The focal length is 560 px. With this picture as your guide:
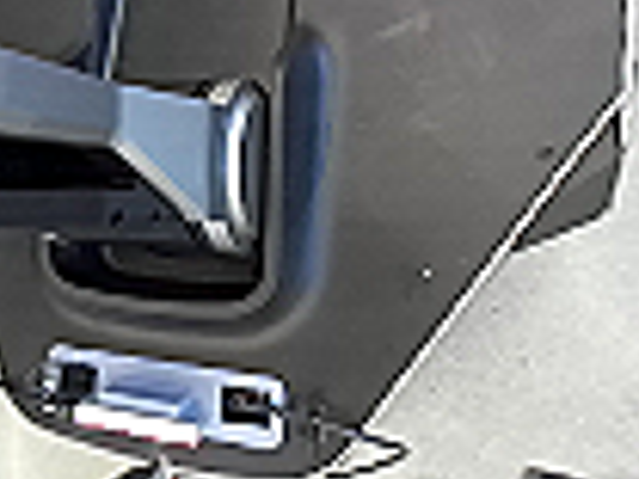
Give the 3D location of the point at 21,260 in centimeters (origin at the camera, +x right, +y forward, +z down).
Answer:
(-27.2, 48.6, 2.0)

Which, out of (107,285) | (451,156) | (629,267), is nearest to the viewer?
(451,156)

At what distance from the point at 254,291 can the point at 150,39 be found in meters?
0.264

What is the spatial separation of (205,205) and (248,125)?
6.4 centimetres

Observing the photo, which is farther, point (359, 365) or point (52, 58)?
point (52, 58)

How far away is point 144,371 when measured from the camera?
0.445 meters

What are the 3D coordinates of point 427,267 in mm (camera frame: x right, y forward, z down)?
(72, 386, 19)

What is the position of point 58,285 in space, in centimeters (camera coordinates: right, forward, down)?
(-21.7, 44.4, 3.8)

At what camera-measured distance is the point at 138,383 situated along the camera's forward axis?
0.445m

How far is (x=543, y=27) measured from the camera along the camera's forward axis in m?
0.379

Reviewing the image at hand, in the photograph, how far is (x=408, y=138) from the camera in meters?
0.394

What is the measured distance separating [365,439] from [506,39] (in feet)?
0.945

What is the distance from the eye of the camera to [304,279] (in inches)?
15.76

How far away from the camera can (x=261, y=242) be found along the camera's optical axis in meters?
0.385

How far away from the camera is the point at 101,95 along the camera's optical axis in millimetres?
267

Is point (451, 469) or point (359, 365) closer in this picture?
point (359, 365)

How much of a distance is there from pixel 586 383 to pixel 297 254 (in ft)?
1.470

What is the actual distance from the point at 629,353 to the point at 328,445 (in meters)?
0.426

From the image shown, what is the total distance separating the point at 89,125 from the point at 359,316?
0.222 m

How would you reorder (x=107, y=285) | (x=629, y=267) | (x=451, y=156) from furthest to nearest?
(x=629, y=267) → (x=107, y=285) → (x=451, y=156)

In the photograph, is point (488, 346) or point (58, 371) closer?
point (58, 371)

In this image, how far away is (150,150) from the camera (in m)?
0.299

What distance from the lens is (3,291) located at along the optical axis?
1.615ft
